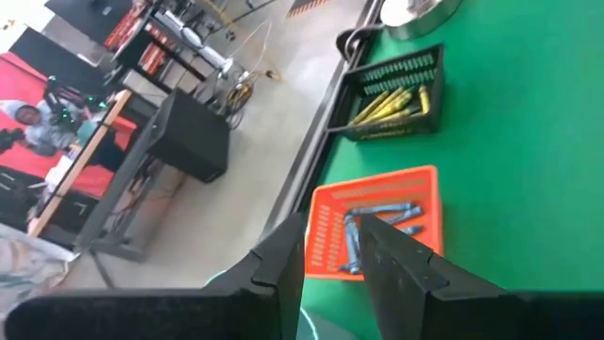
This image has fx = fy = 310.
quick q: the spot at pixel (x=33, y=149) under 180 cm from the cam?
A) Yes
B) No
B
Distance from the spot at pixel (x=212, y=172) to the spot at pixel (x=125, y=211)?
A) 103 cm
B) 68 cm
C) 45 cm
A
Who is nearer to the camera, the spot at pixel (x=125, y=211) or the spot at pixel (x=428, y=259)?
A) the spot at pixel (x=125, y=211)
B) the spot at pixel (x=428, y=259)
B
Along the viewing direction, how far away is the spot at pixel (x=532, y=194)?
A) 28 cm
B) 19 cm
A
